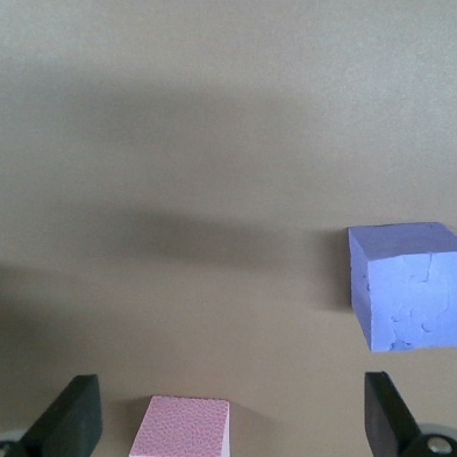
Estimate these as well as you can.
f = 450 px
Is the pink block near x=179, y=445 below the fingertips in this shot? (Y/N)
Y
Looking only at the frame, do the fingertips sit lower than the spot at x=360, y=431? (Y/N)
N
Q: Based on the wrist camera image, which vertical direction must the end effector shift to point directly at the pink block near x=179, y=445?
down
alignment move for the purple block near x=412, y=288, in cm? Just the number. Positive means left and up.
-9.5, 0.8
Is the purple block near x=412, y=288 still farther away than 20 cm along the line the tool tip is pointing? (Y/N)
N
